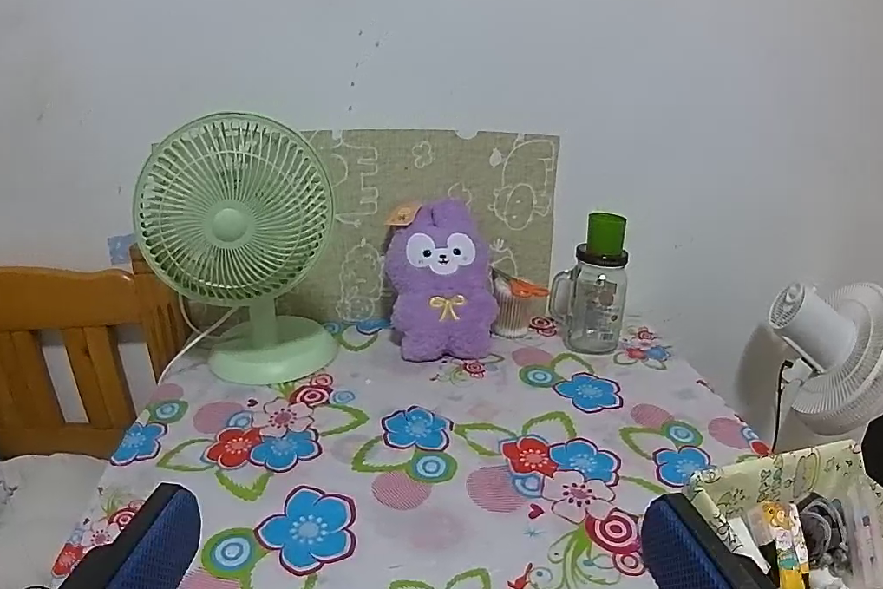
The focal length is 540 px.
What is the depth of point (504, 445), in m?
0.528
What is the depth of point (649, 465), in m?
0.489
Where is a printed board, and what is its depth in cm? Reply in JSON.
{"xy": [500, 181], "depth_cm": 74.8}
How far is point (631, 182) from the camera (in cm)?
76.0
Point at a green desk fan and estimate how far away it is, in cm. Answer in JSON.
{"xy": [239, 259], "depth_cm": 52.8}
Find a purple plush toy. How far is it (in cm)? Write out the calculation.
Location: (443, 281)
Edges: (389, 288), (493, 274)
Apparent span = sqrt((493 - 389)**2 + (288 - 274)**2) = 105 px
True span ~ 14.0 cm
Depth = focal length * true span / apparent span = 540 * 14.0 / 105 = 72.0 cm
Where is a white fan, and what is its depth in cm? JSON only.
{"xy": [838, 355], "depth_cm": 70.2}
